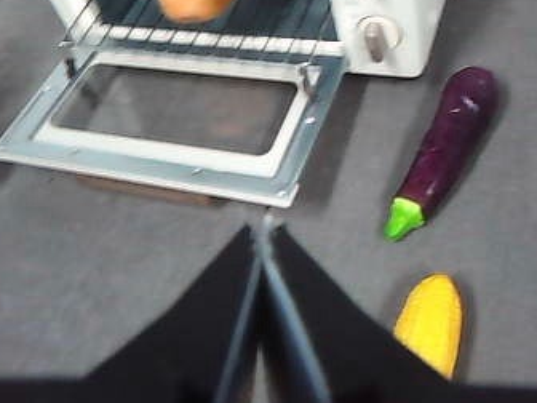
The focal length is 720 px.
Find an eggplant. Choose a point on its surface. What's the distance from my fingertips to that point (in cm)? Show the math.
Where the fingertips would meet: at (267, 240), depth: about 13.4 cm
Eggplant: at (467, 107), depth: about 57.0 cm
Forward = object depth - fingertip depth = 57.0 - 13.4 = 43.6 cm
Right of the fingertips: about 15.7 cm
Down from the fingertips: about -2.1 cm
Straight-line distance = sqrt(forward^2 + right^2 + down^2) = sqrt(43.6^2 + 15.7^2 + (-2.1)^2) = 46.4 cm
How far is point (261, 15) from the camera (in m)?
0.70
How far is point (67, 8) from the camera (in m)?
0.71
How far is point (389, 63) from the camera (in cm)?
61.8
